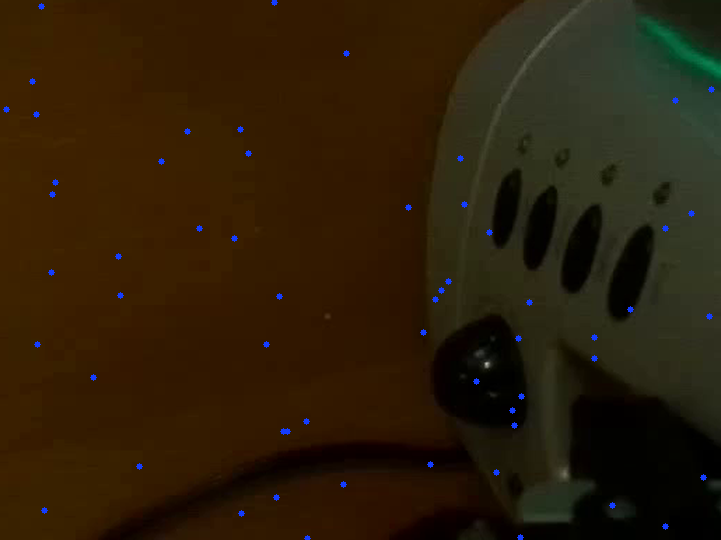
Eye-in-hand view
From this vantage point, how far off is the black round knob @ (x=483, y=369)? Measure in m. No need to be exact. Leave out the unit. 0.21
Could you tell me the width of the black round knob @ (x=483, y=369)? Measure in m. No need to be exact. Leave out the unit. 0.02
